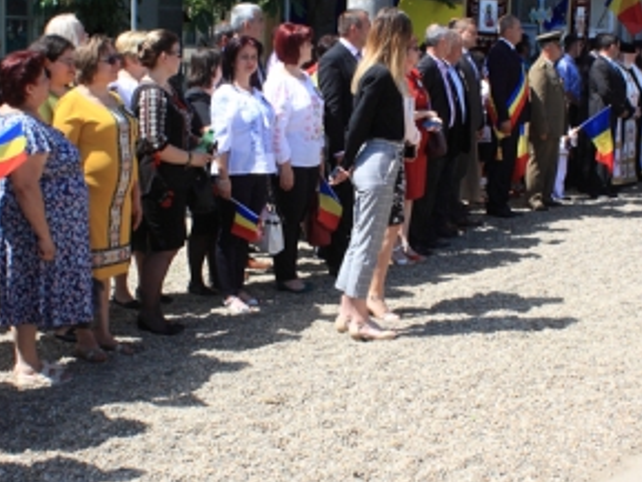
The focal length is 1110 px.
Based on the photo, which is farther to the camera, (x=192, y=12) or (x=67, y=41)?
(x=192, y=12)

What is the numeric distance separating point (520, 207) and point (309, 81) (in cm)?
528

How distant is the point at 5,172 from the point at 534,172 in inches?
312

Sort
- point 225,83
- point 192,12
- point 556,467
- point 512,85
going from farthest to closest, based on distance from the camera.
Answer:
point 192,12, point 512,85, point 225,83, point 556,467

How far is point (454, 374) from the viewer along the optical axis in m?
5.85

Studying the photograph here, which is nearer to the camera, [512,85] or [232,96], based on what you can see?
[232,96]

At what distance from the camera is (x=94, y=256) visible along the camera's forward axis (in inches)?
232

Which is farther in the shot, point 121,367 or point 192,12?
point 192,12

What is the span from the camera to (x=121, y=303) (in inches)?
289

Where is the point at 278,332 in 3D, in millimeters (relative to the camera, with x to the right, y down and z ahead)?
(-252, 542, 6692)

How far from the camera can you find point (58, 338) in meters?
6.52

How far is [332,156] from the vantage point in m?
7.92

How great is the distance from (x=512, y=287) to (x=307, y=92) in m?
2.08

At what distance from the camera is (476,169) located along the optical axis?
10919 millimetres

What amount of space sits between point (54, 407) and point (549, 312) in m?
3.40

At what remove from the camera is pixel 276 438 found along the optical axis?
16.0 feet

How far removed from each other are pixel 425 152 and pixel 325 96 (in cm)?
105

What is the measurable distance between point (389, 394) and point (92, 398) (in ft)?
4.72

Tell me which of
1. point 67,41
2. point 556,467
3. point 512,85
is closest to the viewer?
point 556,467

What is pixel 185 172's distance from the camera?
6572 mm

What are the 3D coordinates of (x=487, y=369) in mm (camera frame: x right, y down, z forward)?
(883, 680, 5945)

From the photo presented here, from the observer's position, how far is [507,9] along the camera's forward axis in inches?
556

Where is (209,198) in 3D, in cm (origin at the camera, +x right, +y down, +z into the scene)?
(-68, -26, 683)
